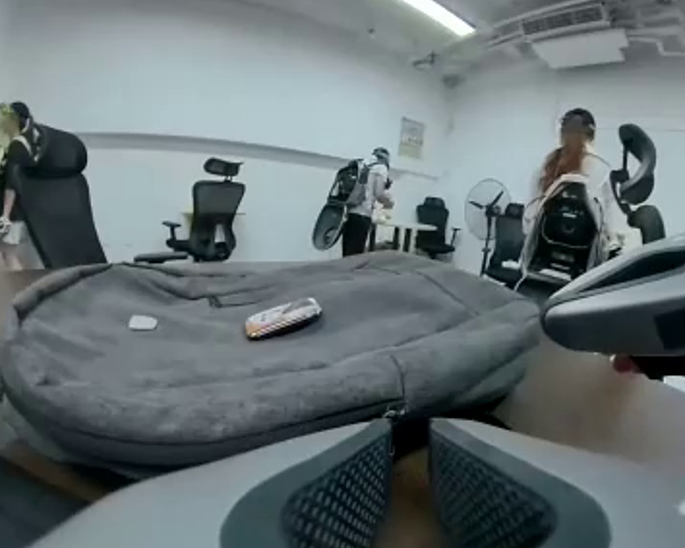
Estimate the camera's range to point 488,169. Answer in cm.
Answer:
334.5cm.
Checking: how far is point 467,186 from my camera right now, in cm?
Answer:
366.8cm.
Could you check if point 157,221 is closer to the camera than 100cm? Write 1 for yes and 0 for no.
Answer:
0
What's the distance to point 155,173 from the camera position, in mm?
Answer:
2758mm.
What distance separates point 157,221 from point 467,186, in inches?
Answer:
147.5in.
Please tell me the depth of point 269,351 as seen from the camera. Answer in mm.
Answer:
215mm.
